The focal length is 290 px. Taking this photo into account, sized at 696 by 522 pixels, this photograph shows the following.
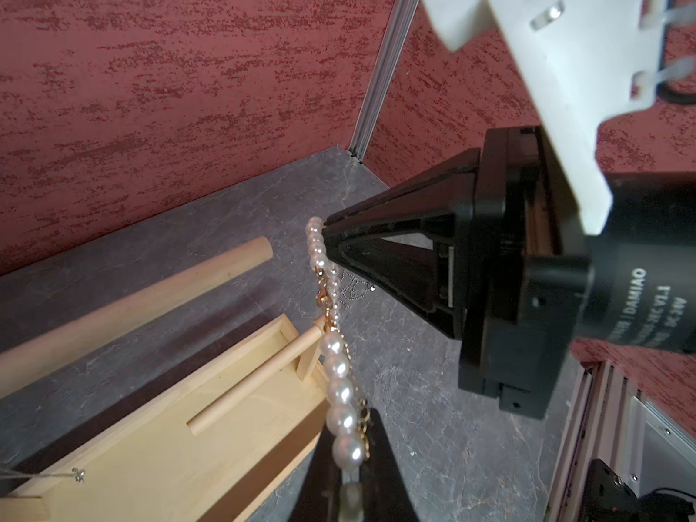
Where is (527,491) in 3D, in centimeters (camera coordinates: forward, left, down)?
(41.9, -25.8, 31.0)

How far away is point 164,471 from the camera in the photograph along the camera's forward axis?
319 mm

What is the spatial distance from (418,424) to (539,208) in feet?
1.353

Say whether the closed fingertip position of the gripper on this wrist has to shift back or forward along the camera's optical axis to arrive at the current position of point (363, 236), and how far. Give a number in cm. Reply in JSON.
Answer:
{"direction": "forward", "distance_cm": 4.0}

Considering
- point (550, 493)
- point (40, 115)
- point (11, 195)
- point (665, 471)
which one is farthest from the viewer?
point (665, 471)

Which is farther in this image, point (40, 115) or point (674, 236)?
point (40, 115)

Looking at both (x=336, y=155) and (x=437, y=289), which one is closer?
(x=437, y=289)

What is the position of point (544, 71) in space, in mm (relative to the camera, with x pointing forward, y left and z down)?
(70, -47, -43)

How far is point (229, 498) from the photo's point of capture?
0.321 meters

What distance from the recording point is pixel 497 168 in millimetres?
104

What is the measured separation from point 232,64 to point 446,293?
45.7cm

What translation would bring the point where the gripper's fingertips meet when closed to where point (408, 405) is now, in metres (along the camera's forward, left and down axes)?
(0.342, -0.089, 0.152)

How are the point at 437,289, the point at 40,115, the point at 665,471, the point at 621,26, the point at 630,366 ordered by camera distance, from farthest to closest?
the point at 630,366 → the point at 665,471 → the point at 40,115 → the point at 437,289 → the point at 621,26

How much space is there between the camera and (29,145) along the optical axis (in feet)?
1.061

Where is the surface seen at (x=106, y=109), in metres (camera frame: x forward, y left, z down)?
(0.351, 0.286, -0.168)

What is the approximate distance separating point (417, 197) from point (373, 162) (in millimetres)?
724

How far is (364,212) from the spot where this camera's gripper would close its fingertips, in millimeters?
81

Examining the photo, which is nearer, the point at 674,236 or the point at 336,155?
the point at 674,236

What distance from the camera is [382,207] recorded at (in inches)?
4.97

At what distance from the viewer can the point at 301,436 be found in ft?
1.222

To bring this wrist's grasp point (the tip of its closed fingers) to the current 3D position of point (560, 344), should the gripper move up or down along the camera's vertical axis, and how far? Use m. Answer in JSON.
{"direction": "up", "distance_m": 0.029}

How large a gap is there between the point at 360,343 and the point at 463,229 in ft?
1.298

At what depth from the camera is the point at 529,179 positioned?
0.335ft

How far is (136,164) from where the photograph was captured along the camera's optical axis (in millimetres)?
423

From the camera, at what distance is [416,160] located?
708 millimetres

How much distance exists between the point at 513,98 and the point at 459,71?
0.116 meters

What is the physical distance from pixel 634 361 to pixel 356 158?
0.716 metres
